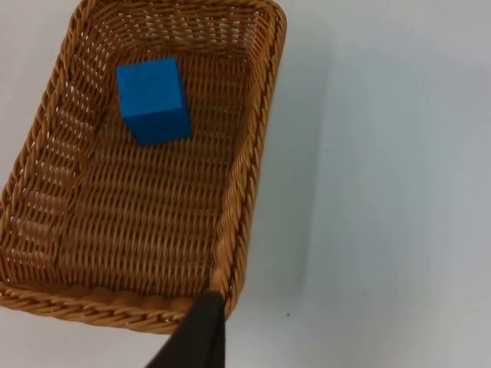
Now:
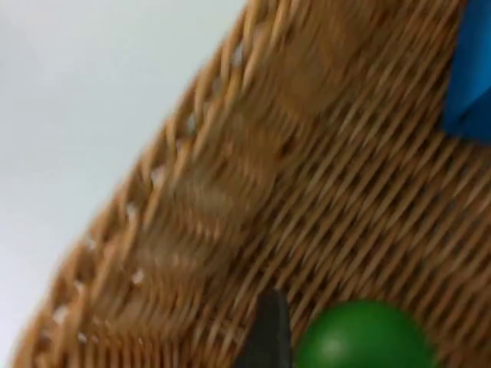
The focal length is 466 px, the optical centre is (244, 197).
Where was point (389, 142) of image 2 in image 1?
[120, 156]
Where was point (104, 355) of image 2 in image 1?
[14, 265]
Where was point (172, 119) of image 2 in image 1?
[12, 169]
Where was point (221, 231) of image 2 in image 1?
[55, 212]
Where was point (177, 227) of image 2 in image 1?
[29, 209]
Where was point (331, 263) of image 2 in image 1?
[110, 210]
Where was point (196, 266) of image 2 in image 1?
[48, 228]
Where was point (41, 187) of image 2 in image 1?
out of view
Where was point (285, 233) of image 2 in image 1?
[87, 206]
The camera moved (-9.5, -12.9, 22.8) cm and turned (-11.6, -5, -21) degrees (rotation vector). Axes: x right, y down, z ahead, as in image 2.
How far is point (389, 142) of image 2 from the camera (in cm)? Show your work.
Match in image 1: (120, 156)
Lens distortion: small
With the camera's turn undone = (120, 156) rotated by (11.6, 5, 21) degrees = (198, 25)
Shift in x = 198 - 389 = -191 px
Pixels from centre = 198 - 244 = -46 px
Depth = (focal length * move right - pixels from centre * move ahead) / shift = (466 * (-9.5) - (-46) * 22.8) / (-191) = (-4427 - (-1048.8)) / (-191) = -3378.2 / (-191) = 17.7 cm
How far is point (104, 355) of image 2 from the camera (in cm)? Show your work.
Match in image 1: (14, 265)
Lens distortion: small
With the camera's turn undone = (14, 265) rotated by (11.6, 5, 21) degrees = (68, 94)
Shift in y = 94 - 355 = -261 px
Pixels from centre = 94 - 197 = -103 px
Depth = (focal length * move down - pixels from centre * move ahead) / shift = (466 * (-12.9) - (-103) * 22.8) / (-261) = (-6011.4 - (-2348.4)) / (-261) = -3663 / (-261) = 14.0 cm
